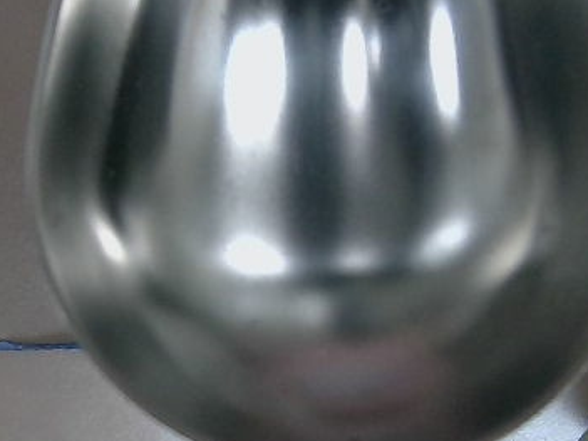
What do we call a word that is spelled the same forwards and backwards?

A word that reads the same in both directions is called a palindrome.

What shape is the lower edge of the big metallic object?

Rounded, like a curve.

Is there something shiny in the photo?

Yes, there is.

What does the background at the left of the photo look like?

A plain greyish-brown surface.

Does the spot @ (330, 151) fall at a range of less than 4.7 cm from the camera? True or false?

false

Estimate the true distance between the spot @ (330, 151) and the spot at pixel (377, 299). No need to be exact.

approximately 2 cm

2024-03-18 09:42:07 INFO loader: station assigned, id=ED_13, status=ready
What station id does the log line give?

ED_13

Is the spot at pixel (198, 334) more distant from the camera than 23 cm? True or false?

false

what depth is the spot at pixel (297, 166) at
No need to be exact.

approximately 12 cm

